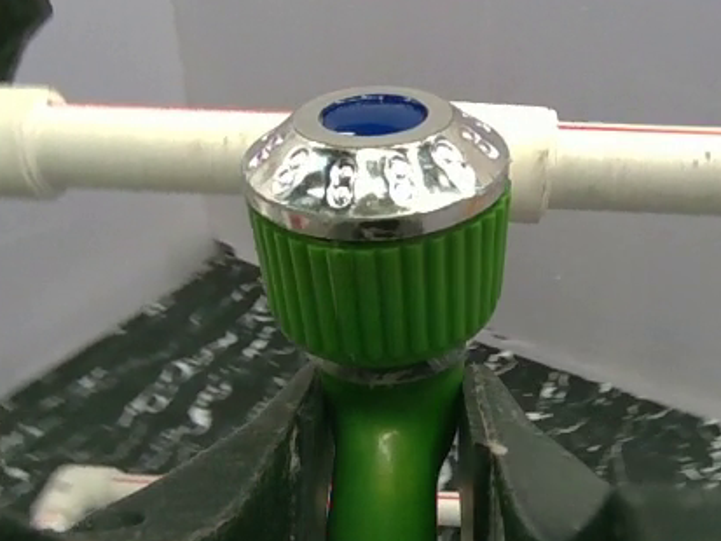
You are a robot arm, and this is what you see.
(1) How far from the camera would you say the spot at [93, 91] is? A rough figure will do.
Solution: 79 cm
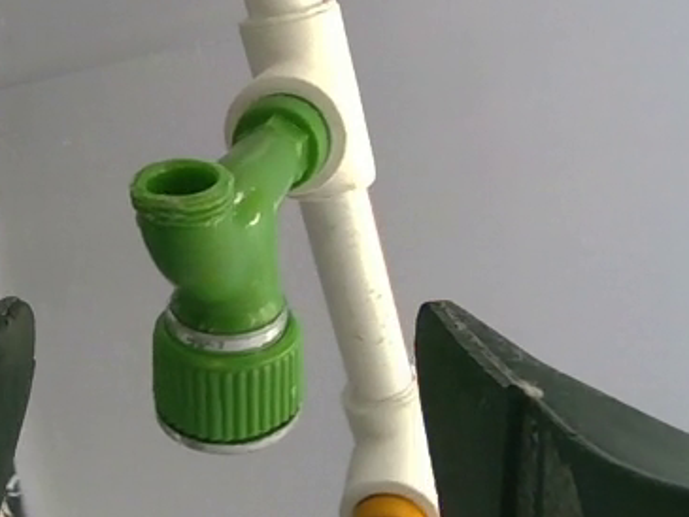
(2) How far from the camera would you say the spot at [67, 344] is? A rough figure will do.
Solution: 73 cm
